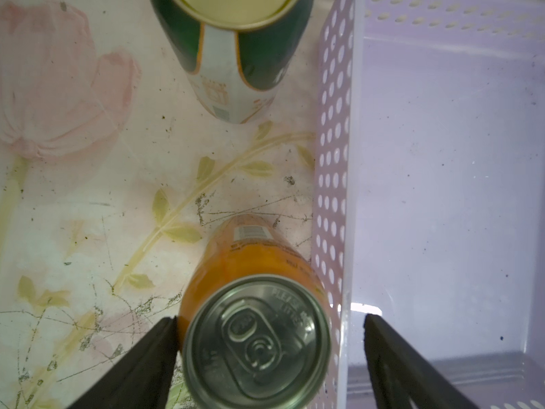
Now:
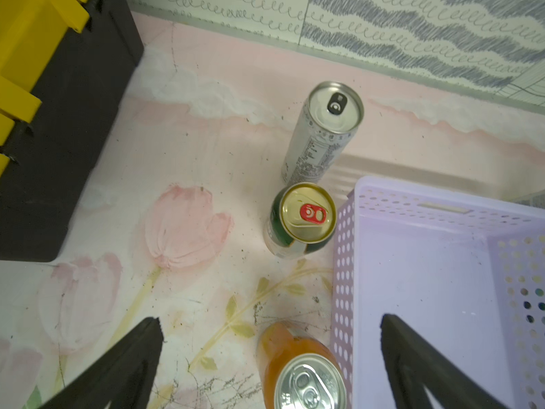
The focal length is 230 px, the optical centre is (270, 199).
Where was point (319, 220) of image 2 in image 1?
out of view
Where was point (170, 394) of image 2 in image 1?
[93, 323]
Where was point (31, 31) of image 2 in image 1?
out of view
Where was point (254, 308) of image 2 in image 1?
[196, 202]
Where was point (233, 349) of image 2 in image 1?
[174, 260]
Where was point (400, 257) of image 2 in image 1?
[420, 104]
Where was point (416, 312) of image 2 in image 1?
[433, 182]
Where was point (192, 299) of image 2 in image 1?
[94, 201]
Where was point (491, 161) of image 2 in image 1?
out of view
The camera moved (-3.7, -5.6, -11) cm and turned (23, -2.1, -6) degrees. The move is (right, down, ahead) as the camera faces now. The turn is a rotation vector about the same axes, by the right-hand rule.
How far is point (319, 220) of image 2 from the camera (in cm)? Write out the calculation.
Same point in image 1: out of view, so can't triangulate
Estimated depth ≈ 21.1 cm
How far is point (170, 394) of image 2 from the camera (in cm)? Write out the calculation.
Same point in image 1: (93, 323)
Lens distortion: small, but non-square pixels can throw off triangulation
Estimated depth ≈ 25.0 cm
